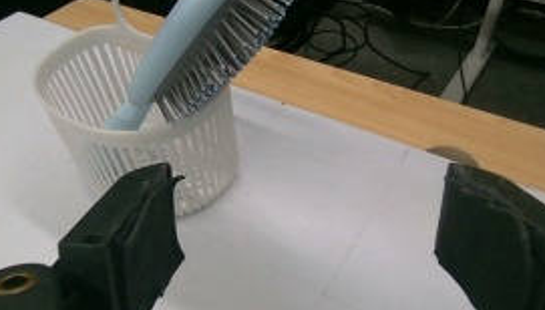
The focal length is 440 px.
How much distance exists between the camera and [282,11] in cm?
20.5

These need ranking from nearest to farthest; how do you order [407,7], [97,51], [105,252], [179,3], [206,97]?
1. [105,252]
2. [179,3]
3. [206,97]
4. [97,51]
5. [407,7]

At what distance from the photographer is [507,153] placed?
14.51 inches

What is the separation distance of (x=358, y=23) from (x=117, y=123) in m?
1.71

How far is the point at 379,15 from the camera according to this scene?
1.86 metres

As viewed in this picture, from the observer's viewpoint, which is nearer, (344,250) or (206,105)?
(206,105)

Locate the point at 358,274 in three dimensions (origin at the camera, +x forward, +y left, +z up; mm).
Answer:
(275, -55, -77)

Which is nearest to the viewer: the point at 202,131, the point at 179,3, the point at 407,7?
the point at 179,3

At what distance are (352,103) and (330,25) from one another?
1.49m

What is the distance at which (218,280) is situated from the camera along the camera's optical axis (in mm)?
278

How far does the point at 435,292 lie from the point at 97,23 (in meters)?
0.52

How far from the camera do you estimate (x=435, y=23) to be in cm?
173.6

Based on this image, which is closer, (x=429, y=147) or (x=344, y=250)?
(x=344, y=250)

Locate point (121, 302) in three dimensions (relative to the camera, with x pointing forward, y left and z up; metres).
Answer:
(0.072, 0.025, -0.025)

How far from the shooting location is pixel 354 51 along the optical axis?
1678mm

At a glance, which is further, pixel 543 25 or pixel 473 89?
pixel 543 25

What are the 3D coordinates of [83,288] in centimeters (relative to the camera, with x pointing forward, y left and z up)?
(6.9, 3.1, -2.2)

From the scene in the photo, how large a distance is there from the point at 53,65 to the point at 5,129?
0.14 m

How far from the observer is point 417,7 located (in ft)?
5.95

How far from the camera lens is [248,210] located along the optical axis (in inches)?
12.53

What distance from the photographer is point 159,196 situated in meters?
0.09
